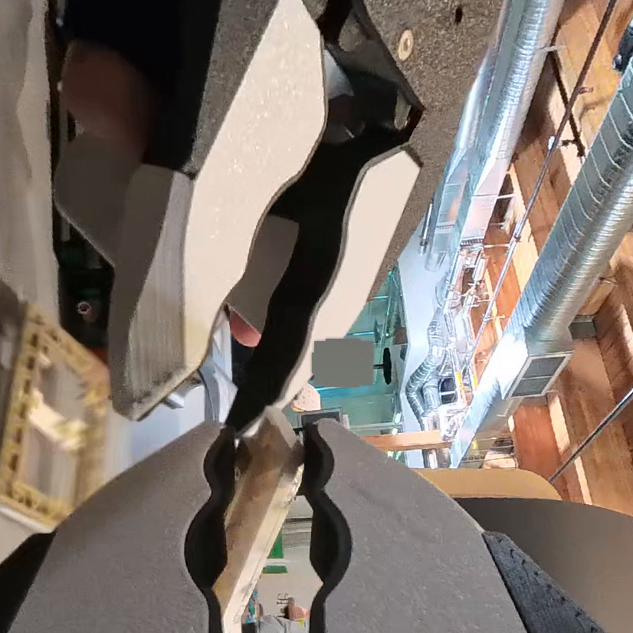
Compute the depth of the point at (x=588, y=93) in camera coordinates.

Approx. 5177 millimetres.

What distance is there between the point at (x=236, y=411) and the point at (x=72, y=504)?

Approx. 75 millimetres.

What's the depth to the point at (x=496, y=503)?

Approx. 652 millimetres.

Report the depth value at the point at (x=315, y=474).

Approx. 110 millimetres.

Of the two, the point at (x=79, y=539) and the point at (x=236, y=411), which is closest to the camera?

The point at (x=79, y=539).

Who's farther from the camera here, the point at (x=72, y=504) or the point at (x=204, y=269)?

The point at (x=72, y=504).

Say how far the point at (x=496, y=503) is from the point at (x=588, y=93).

Approx. 5134 millimetres.

